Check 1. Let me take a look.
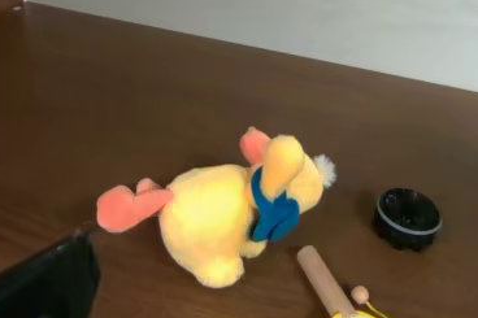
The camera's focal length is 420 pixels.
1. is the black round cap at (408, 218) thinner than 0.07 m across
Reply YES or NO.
YES
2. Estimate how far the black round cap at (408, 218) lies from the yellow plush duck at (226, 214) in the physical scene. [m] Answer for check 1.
~0.157 m
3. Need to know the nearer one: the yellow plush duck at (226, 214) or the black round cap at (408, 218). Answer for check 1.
The yellow plush duck is closest.
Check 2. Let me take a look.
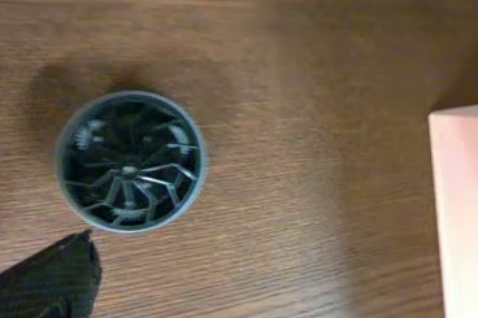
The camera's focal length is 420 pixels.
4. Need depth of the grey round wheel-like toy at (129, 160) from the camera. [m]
It's roughly 0.160 m from the lens.
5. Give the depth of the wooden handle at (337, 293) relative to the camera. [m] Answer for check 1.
Looks like 0.272 m.
